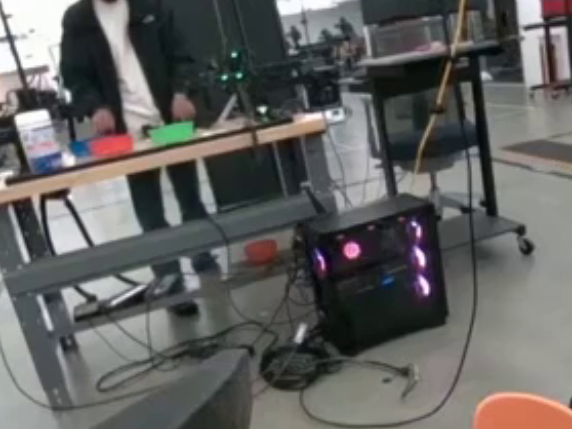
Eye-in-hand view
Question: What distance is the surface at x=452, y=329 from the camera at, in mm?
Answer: Around 2163 millimetres.

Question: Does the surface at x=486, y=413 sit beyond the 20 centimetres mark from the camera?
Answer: Yes

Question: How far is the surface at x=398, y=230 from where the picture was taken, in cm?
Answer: The depth is 215.0 centimetres.

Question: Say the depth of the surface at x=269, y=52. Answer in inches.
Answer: The depth is 98.1 inches.

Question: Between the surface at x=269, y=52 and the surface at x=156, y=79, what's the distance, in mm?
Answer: Estimated: 502 millimetres.

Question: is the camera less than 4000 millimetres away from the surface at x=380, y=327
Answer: Yes

